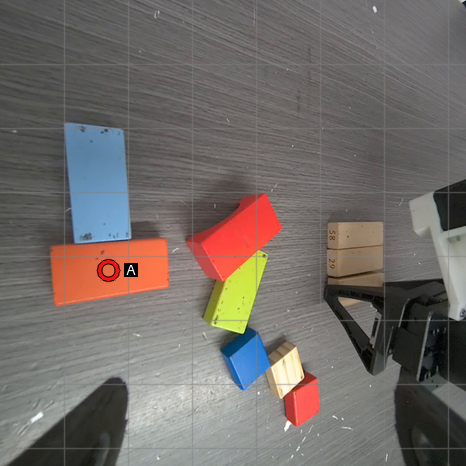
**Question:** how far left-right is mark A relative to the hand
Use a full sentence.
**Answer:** The left-right offset of mark A with respect to the end effector is 3.3 inches to the left.

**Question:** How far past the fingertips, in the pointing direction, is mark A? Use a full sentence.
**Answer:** The remaining forward travel before the fingers are even with mark A is 2.9 inches.

